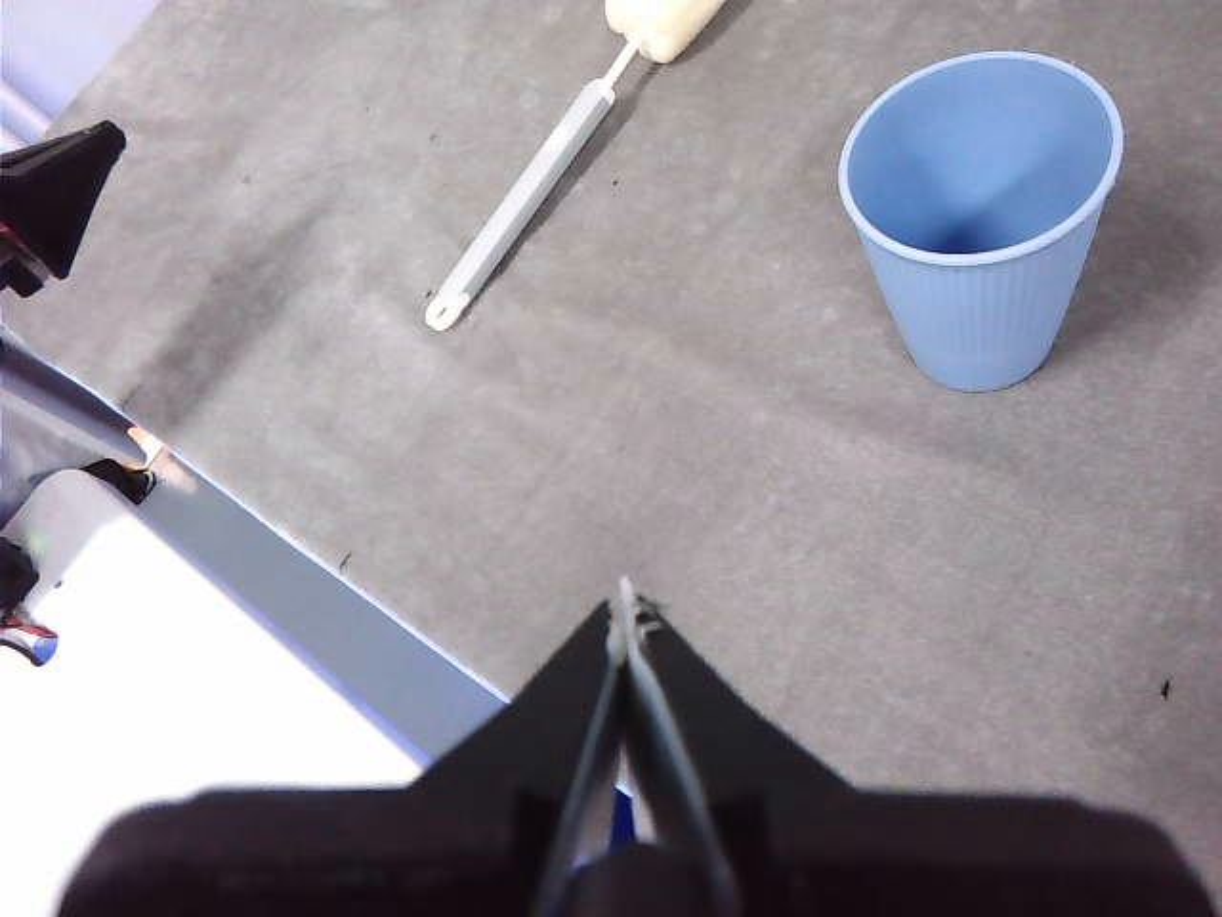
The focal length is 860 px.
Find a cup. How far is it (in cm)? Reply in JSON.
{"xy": [978, 170], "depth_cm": 32.0}
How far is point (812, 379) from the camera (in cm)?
37.7
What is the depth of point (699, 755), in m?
0.085
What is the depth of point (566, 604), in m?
0.373
